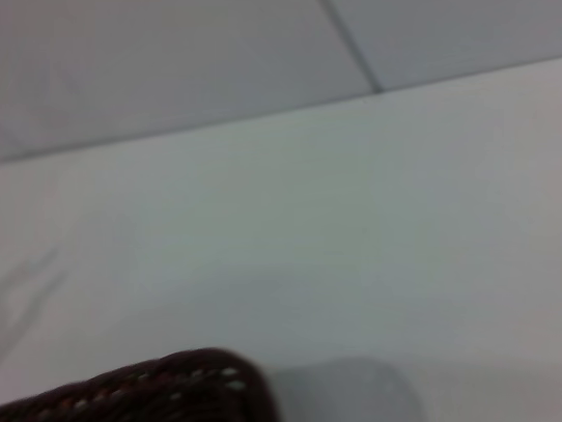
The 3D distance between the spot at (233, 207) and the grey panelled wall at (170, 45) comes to 0.123 m.
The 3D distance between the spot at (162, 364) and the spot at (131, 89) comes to 0.310 m.
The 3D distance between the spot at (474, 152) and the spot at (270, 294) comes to 0.146 m.
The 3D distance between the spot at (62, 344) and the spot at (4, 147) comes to 0.274 m.
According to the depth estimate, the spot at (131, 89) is 0.504 m from the camera.
